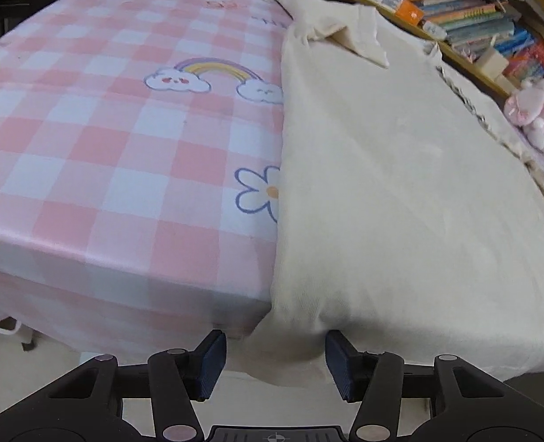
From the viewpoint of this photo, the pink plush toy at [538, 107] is 541 millimetres away.
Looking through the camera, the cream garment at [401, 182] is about 215 millimetres away.
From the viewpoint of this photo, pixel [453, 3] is 544 millimetres away.
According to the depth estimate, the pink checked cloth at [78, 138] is 148 millimetres from the camera.
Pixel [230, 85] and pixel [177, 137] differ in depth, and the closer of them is pixel [177, 137].
